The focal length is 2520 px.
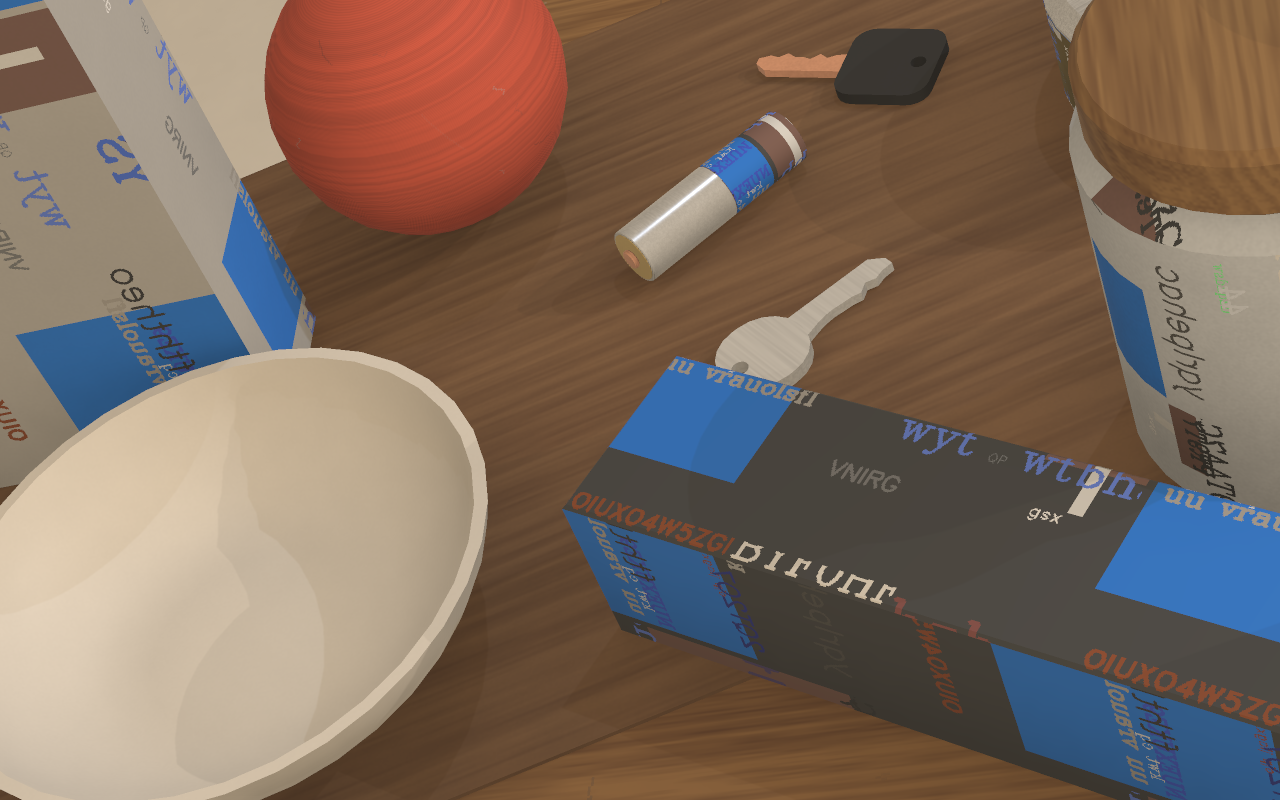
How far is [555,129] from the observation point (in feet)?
2.000

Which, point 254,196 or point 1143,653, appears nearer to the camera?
point 1143,653

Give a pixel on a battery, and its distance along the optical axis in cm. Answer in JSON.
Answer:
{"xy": [710, 195], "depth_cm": 59.3}

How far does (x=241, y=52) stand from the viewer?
242.7 cm

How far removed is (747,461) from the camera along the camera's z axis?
489mm

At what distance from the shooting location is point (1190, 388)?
0.469 m

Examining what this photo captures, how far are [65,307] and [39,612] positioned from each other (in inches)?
2.72

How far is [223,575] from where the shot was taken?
1.857ft

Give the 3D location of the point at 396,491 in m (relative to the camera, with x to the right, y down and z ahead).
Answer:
(-0.054, 0.020, 0.559)

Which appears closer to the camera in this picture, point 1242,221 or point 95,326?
point 1242,221

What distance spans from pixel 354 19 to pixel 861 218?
0.126m

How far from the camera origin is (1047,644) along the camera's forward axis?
43.7cm

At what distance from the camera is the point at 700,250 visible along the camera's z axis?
0.599 metres

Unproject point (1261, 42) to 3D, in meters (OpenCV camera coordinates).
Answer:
(0.109, -0.062, 0.441)

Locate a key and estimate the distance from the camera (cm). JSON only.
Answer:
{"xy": [793, 335], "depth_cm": 56.5}

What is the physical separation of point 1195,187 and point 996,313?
0.413ft

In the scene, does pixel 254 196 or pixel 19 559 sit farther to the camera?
pixel 254 196

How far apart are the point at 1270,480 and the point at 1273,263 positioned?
0.191 feet

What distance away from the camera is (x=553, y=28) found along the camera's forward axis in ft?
1.998
